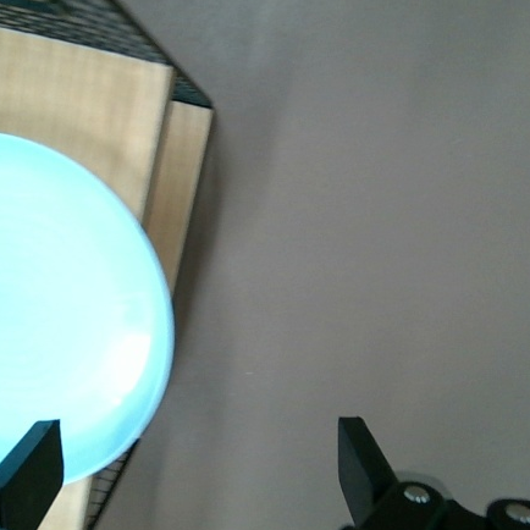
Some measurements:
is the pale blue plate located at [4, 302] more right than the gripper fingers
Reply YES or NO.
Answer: NO
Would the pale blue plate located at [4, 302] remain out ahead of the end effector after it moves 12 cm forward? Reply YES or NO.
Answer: NO
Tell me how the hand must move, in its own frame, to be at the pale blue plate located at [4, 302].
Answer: left 10.6 cm / up 2.6 cm / forward 8.4 cm
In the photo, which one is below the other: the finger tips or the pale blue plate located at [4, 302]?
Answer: the finger tips
